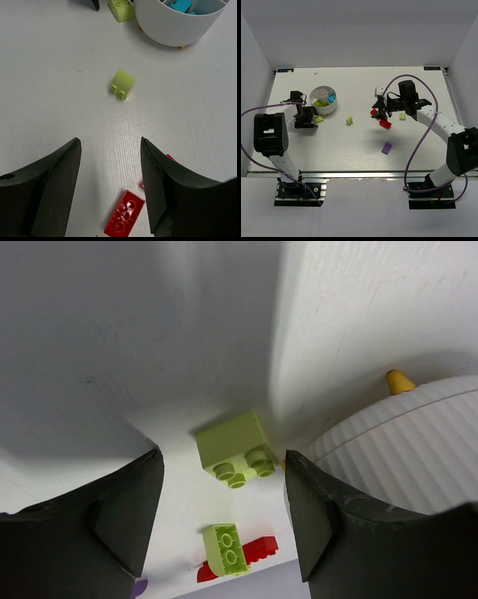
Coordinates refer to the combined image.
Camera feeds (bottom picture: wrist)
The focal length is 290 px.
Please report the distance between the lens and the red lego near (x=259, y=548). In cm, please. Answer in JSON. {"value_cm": 41}
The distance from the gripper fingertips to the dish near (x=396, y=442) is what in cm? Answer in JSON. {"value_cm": 8}
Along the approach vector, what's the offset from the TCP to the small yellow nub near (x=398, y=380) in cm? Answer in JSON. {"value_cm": 2}
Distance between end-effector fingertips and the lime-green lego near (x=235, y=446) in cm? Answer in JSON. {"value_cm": 2}
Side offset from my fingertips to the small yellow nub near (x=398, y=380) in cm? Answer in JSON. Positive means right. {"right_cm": 8}
